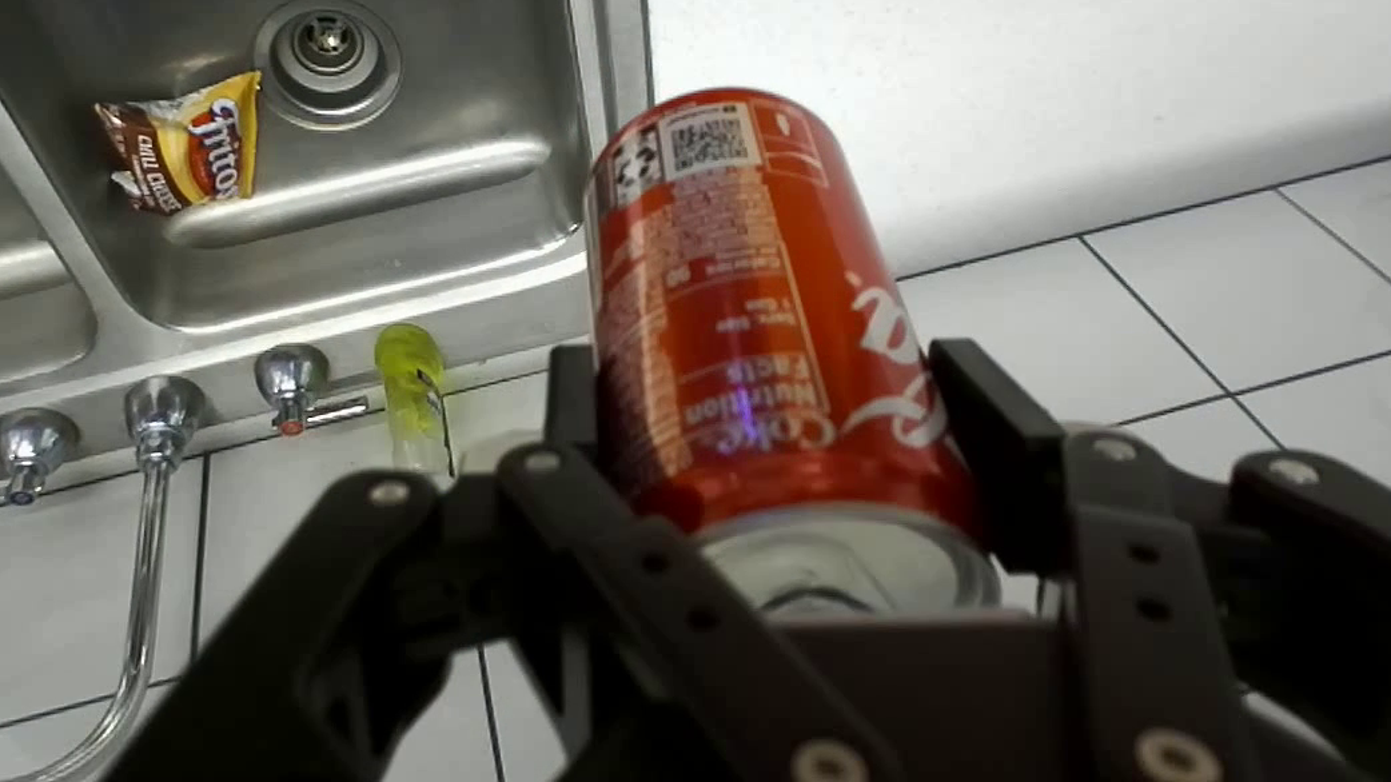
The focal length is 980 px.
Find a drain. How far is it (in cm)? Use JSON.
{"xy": [325, 39], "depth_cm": 73.0}
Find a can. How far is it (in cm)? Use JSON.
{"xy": [774, 439], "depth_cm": 13.1}
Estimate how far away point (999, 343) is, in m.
0.803
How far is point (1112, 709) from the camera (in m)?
0.075
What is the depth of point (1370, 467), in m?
0.680
